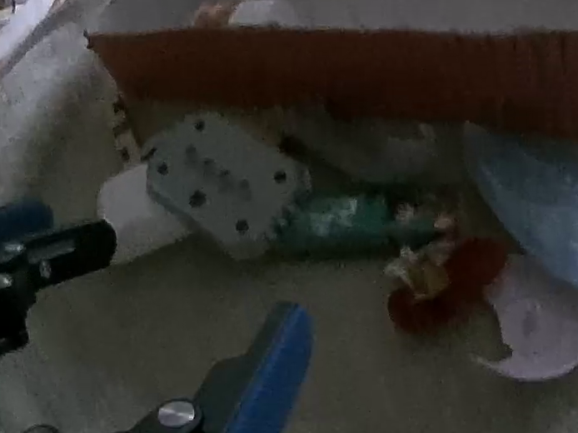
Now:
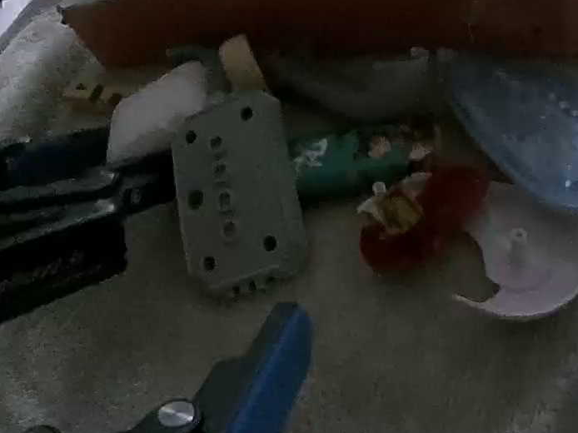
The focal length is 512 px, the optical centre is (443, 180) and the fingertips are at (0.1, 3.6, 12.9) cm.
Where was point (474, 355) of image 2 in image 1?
[488, 411]
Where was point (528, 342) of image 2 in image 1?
[535, 398]
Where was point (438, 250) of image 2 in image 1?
[459, 315]
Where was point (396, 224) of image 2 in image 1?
[423, 289]
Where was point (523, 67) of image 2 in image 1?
[542, 147]
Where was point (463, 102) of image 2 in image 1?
[485, 176]
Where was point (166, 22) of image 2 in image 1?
[192, 61]
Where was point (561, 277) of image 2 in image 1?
[567, 345]
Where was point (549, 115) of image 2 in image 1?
[564, 196]
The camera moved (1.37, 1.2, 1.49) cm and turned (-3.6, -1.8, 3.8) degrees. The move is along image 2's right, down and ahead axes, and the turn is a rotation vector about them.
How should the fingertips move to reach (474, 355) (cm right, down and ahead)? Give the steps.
Match in image 1: (488, 411)
Lens distortion: large, but it mostly cancels out here
With the camera's turn undone = (488, 411) rotated by (3.6, 1.8, -3.8) degrees = (517, 370)
Shift in x = 517 - 474 = 43 px
Pixels from centre = 517 - 443 = 74 px
Depth = (focal length * move right - pixels from centre * move ahead) / shift = (512 * 1.37 - 74 * 1.49) / 43 = (701.44 - 110.26) / 43 = 591.18 / 43 = 13.7 cm
Right of the camera ≈ 0.9 cm
Down from the camera ≈ 4.9 cm
From the fingertips = (right, down, depth) - fingertips = (0.9, 4.9, 13.7) - (0.1, 3.6, 12.9) = (0.8, 1.3, 0.8) cm
Would the fingertips close on that exact spot? maybe
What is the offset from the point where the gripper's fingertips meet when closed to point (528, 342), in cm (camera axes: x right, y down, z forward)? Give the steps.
Match in image 1: (535, 398)
Lens distortion: too large to triangulate
Depth ≈ 13.0 cm
Right of the camera ≈ 2.3 cm
Down from the camera ≈ 4.3 cm
From the fingertips = (right, down, depth) - fingertips = (2.3, 4.3, 13.0) - (0.1, 3.6, 12.9) = (2.2, 0.7, 0.1) cm
Would the fingertips close on that exact spot? maybe
